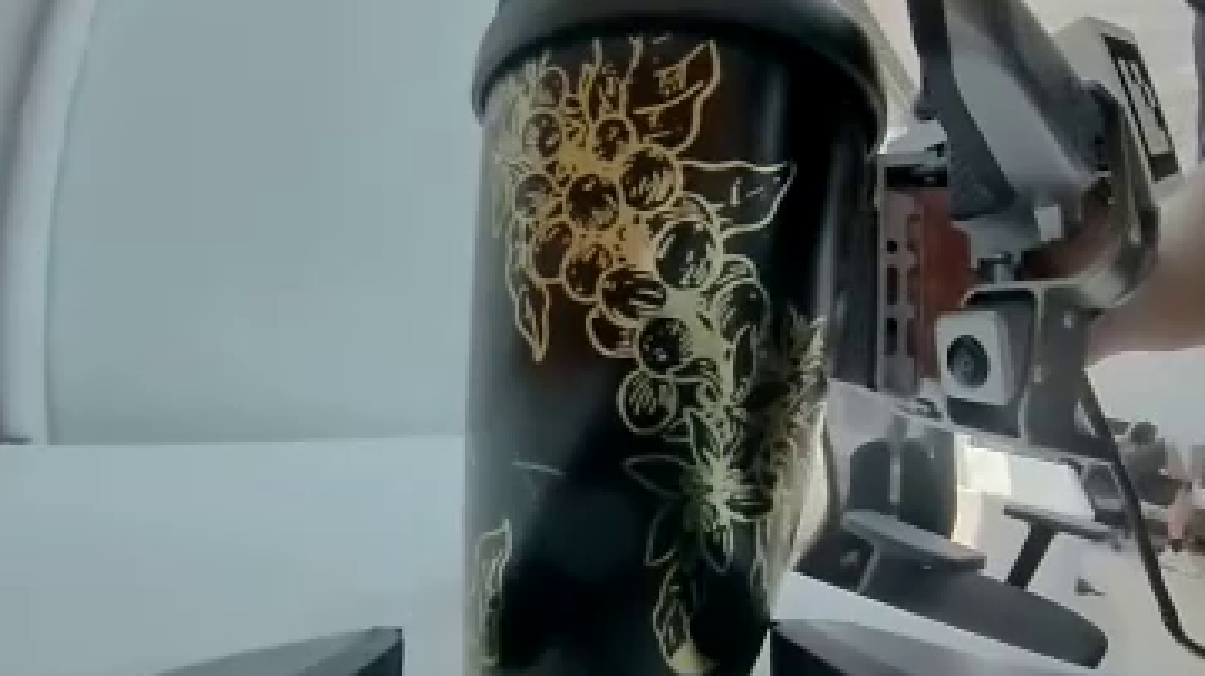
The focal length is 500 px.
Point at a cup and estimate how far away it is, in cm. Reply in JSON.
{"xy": [654, 517], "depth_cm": 6.8}
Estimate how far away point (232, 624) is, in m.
0.161
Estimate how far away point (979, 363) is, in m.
0.140
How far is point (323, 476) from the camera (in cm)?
36.9
